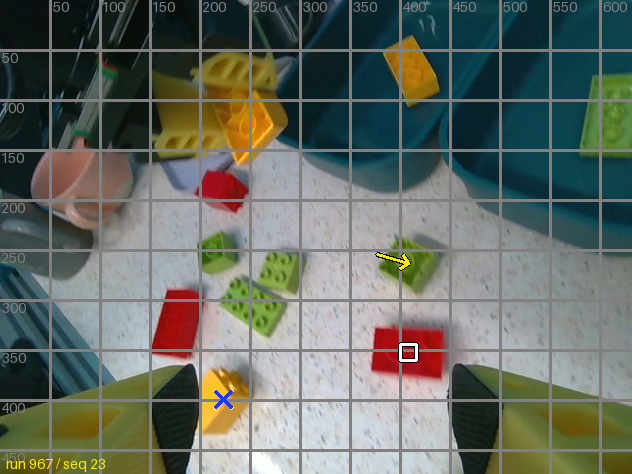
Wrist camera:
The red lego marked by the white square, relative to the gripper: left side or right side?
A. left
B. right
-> B.
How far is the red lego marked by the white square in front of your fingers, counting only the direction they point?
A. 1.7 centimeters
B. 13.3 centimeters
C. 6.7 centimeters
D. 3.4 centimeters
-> B.
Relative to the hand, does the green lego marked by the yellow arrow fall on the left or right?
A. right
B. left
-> A.
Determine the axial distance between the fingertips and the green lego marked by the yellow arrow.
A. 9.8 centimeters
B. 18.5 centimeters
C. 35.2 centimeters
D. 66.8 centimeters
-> B.
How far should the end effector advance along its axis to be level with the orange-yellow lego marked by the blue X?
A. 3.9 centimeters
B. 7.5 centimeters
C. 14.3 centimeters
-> C.
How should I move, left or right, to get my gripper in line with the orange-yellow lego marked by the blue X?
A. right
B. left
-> B.
